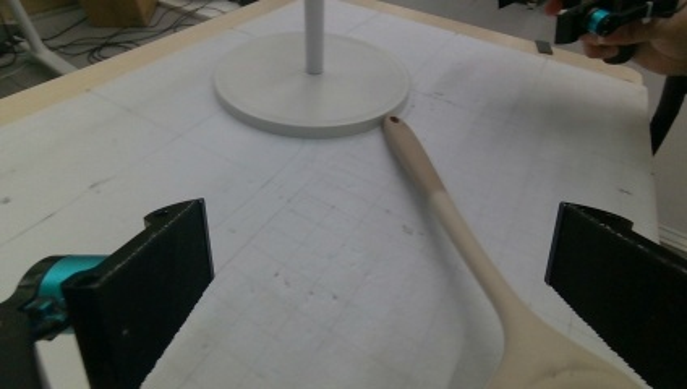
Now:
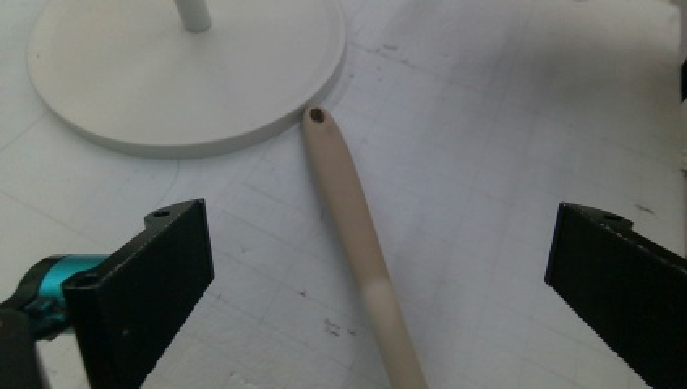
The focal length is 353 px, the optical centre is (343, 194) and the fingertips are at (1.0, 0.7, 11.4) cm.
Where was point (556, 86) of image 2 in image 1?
[557, 121]
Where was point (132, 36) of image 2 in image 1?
[273, 74]
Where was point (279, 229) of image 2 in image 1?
[370, 177]
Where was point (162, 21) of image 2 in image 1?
[292, 68]
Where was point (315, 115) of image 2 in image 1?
[392, 119]
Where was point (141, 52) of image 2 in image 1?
[279, 82]
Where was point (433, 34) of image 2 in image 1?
[468, 89]
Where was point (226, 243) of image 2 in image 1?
[336, 181]
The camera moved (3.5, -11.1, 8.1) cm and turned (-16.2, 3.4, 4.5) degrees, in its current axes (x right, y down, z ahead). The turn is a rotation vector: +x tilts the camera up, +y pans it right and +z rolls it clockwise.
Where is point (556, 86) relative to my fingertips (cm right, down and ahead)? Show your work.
In image 1: (557, 121)
Lens distortion: small
With the camera's turn undone = (557, 121) rotated by (16.2, -3.4, -4.5) degrees = (540, -6)
Parallax in y = -6 - 86 = -92 px
Pixels from centre = -6 - 194 = -200 px
Depth = (focal length * move down - pixels from centre * move ahead) / parallax = (353 * (-11.1) - (-200) * 8.1) / (-92) = (-3918.3 - (-1620)) / (-92) = -2298.3 / (-92) = 25.0 cm
Right of the camera ~ 15.3 cm
Down from the camera ~ -7.7 cm
From the fingertips = (right, down, depth) - fingertips = (15.3, -7.7, 25.0) - (1.0, 0.7, 11.4) = (14.3, -8.4, 13.6) cm
If I closed now, would that point be between the fingertips? no
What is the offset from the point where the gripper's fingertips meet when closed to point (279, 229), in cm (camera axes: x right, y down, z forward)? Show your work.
In image 1: (370, 177)
Lens distortion: small
With the camera's turn undone = (370, 177) rotated by (16.2, -3.4, -4.5) degrees = (344, 72)
Parallax in y = 72 - 229 = -157 px
Pixels from centre = 72 - 194 = -122 px
Depth = (focal length * move down - pixels from centre * move ahead) / parallax = (353 * (-11.1) - (-122) * 8.1) / (-157) = (-3918.3 - (-988.2)) / (-157) = -2930.1 / (-157) = 18.7 cm
Right of the camera = (x - centre x) * depth / focal length = (279 - 343) * 18.7 / 353 = -3.4 cm
Down from the camera = (y - centre y) * depth / focal length = (229 - 194) * 18.7 / 353 = 1.9 cm
From the fingertips = (right, down, depth) - fingertips = (-3.4, 1.9, 18.7) - (1.0, 0.7, 11.4) = (-4.4, 1.2, 7.3) cm
If I closed now, would that point be between the fingertips? no
